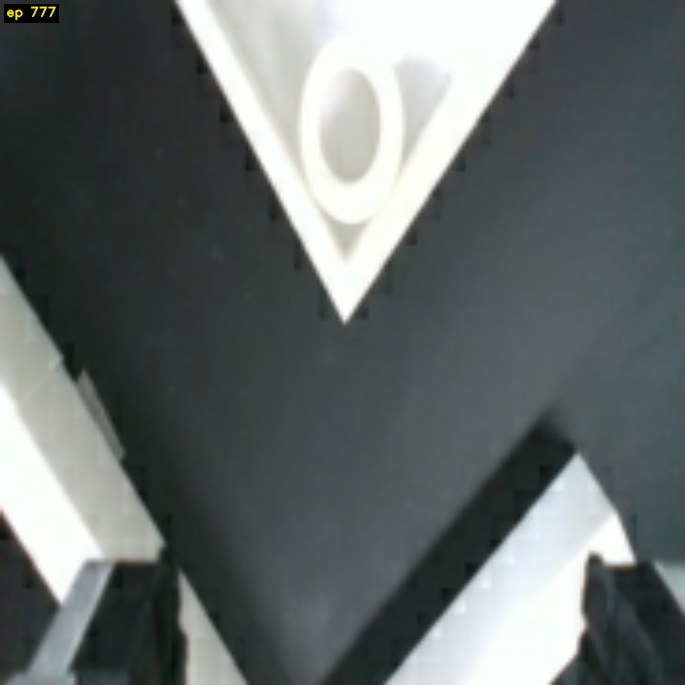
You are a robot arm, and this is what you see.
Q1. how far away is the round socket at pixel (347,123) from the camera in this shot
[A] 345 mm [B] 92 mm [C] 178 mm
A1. [C]

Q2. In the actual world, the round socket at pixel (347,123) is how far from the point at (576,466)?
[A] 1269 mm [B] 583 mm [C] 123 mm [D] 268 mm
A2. [C]

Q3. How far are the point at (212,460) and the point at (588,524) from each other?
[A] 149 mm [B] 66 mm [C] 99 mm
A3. [A]

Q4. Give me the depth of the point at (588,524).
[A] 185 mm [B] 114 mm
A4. [A]

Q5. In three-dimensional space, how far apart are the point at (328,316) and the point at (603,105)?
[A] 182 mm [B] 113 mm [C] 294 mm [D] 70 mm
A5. [B]

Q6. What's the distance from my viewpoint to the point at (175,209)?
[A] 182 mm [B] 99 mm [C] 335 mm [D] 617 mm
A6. [A]

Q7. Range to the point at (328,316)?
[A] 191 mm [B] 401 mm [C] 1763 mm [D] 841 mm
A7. [A]

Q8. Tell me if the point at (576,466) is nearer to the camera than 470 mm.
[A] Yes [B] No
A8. [A]

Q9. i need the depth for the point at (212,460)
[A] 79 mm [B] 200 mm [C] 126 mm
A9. [B]

